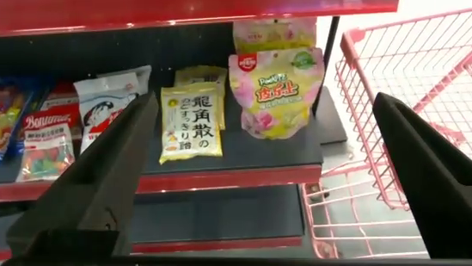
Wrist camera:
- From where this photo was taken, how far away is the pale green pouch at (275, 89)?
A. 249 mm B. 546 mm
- B
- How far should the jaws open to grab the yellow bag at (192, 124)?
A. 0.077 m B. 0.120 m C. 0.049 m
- B
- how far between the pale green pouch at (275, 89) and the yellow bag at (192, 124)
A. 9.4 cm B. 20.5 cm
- B
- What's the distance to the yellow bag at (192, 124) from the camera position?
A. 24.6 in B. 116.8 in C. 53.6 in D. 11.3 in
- A
